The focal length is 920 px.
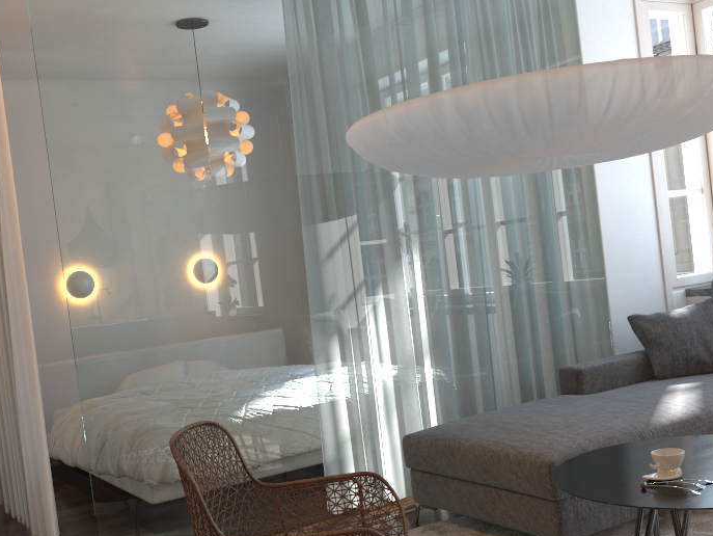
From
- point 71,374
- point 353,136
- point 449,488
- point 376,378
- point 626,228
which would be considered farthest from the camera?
point 71,374

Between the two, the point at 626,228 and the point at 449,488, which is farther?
the point at 626,228

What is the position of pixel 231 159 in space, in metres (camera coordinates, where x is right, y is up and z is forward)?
(-0.53, 0.46, 3.91)

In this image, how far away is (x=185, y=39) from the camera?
384cm

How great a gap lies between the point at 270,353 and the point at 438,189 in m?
1.19

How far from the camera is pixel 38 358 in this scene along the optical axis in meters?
6.63

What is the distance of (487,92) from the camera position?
2.64 m

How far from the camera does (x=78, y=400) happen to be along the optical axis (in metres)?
6.34

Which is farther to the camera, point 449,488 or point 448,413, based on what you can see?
point 448,413

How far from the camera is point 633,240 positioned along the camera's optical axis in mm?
5123

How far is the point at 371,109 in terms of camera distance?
429cm

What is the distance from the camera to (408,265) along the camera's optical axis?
4337 millimetres

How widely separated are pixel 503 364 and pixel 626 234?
3.70 ft

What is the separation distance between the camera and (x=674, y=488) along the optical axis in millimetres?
2427

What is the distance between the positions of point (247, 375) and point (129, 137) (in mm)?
1087

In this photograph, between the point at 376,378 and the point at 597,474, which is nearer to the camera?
the point at 597,474

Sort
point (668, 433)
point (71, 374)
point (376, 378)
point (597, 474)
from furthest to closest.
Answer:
point (71, 374) → point (376, 378) → point (668, 433) → point (597, 474)

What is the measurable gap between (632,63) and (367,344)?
2.01 meters

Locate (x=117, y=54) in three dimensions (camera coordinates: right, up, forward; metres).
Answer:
(-0.95, 0.85, 3.69)

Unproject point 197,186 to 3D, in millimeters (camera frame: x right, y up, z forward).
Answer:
(-657, 336, 3825)

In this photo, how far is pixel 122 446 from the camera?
3596 millimetres

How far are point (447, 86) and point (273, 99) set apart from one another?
0.96m

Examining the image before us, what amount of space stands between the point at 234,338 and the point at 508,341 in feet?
4.89
